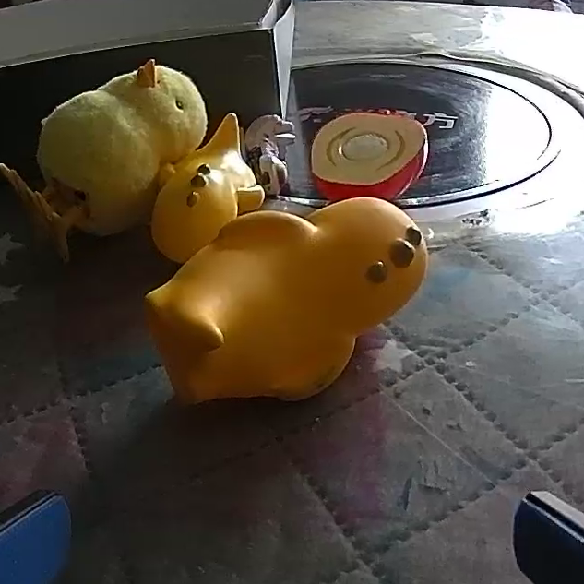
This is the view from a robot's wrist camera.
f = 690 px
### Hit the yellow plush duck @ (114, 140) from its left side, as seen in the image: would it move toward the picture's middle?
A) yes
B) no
A

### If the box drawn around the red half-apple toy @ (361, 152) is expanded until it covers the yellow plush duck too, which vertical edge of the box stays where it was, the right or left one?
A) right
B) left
A

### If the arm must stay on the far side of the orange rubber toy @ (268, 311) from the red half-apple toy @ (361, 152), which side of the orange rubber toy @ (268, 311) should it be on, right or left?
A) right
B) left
B

